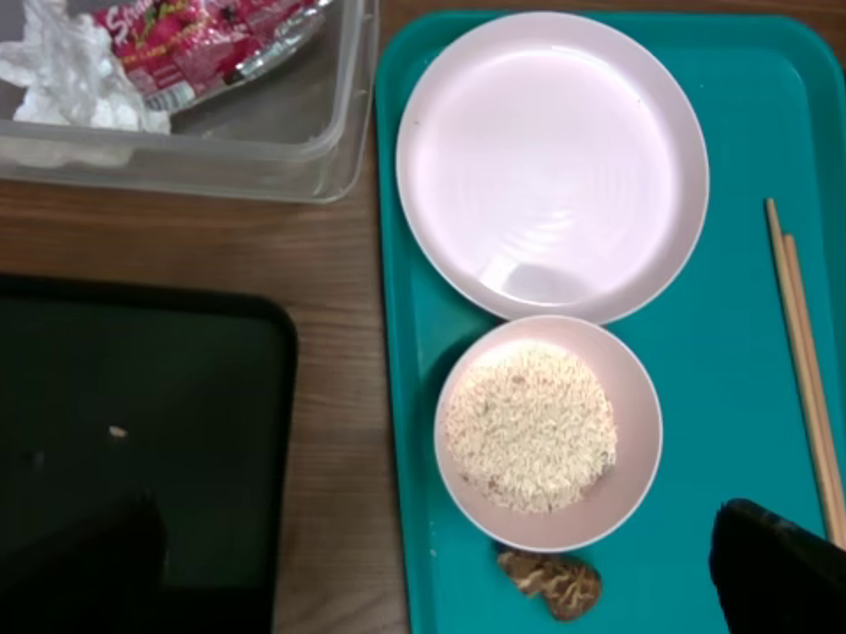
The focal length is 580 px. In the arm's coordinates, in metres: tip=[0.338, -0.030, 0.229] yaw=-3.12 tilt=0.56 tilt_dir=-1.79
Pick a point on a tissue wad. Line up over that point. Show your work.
Tissue wad: at (60, 71)
Spot straight below the gripper: (376, 412)
Offset right in the picture ≈ -0.155 m
Offset up in the picture ≈ 0.164 m
Picture right, in the arm's axes = (cos(yaw), sin(yaw)) = (cos(-3.12), sin(-3.12)) = (-1.000, -0.022)
Picture up, in the arm's axes = (-sin(yaw), cos(yaw)) = (0.022, -1.000)
Move = offset right * picture right + offset up * picture up = -0.155 * (-1.000, -0.022) + 0.164 * (0.022, -1.000) = (0.159, -0.161) m
New position = tip + move = (0.338, -0.030) + (0.159, -0.161) = (0.497, -0.191) m
Length of the move = sqrt(0.159^2 + (-0.161)^2) = 0.226 m
Lined up before the move (within 0.02 m)? 0.226 >= 0.02, so no
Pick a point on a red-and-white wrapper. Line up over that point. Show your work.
Red-and-white wrapper: at (210, 36)
Spot straight below the gripper: (376, 412)
Offset right in the picture ≈ -0.090 m
Offset up in the picture ≈ 0.191 m
Picture right, in the arm's axes = (cos(yaw), sin(yaw)) = (cos(-3.12), sin(-3.12)) = (-1.000, -0.022)
Picture up, in the arm's axes = (-sin(yaw), cos(yaw)) = (0.022, -1.000)
Move = offset right * picture right + offset up * picture up = -0.090 * (-1.000, -0.022) + 0.191 * (0.022, -1.000) = (0.094, -0.189) m
New position = tip + move = (0.338, -0.030) + (0.094, -0.189) = (0.432, -0.219) m
Length of the move = sqrt(0.094^2 + (-0.189)^2) = 0.211 m
Lined up before the move (within 0.02 m)? 0.211 >= 0.02, so no
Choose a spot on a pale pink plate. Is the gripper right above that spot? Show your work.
Pale pink plate: at (554, 159)
Spot straight below the gripper: (376, 412)
Offset right in the picture ≈ 0.104 m
Offset up in the picture ≈ 0.154 m
Picture right, in the arm's axes = (cos(yaw), sin(yaw)) = (cos(-3.12), sin(-3.12)) = (-1.000, -0.022)
Picture up, in the arm's axes = (-sin(yaw), cos(yaw)) = (0.022, -1.000)
Move = offset right * picture right + offset up * picture up = 0.104 * (-1.000, -0.022) + 0.154 * (0.022, -1.000) = (-0.101, -0.156) m
New position = tip + move = (0.338, -0.030) + (-0.101, -0.156) = (0.237, -0.186) m
Length of the move = sqrt((-0.101)^2 + (-0.156)^2) = 0.186 m
Lined up (within 0.02 m)? 0.186 >= 0.02, so no
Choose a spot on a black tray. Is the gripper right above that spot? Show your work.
Black tray: at (69, 439)
Spot straight below the gripper: (376, 412)
Offset right in the picture ≈ -0.163 m
Offset up in the picture ≈ -0.014 m
Picture right, in the arm's axes = (cos(yaw), sin(yaw)) = (cos(-3.12), sin(-3.12)) = (-1.000, -0.022)
Picture up, in the arm's axes = (-sin(yaw), cos(yaw)) = (0.022, -1.000)
Move = offset right * picture right + offset up * picture up = -0.163 * (-1.000, -0.022) + (-0.014) * (0.022, -1.000) = (0.163, 0.018) m
New position = tip + move = (0.338, -0.030) + (0.163, 0.018) = (0.501, -0.012) m
Length of the move = sqrt(0.163^2 + 0.018^2) = 0.164 m
Lined up (within 0.02 m)? 0.164 >= 0.02, so no
